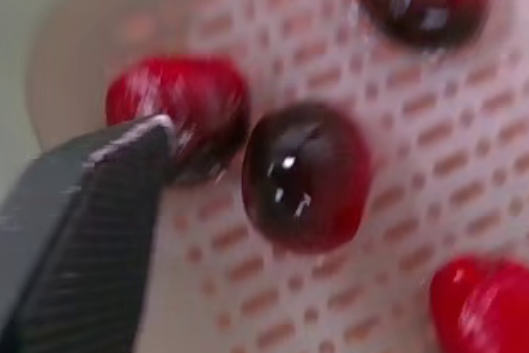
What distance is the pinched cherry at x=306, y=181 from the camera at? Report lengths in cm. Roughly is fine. 13 cm.
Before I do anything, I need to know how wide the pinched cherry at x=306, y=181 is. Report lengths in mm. 27 mm.
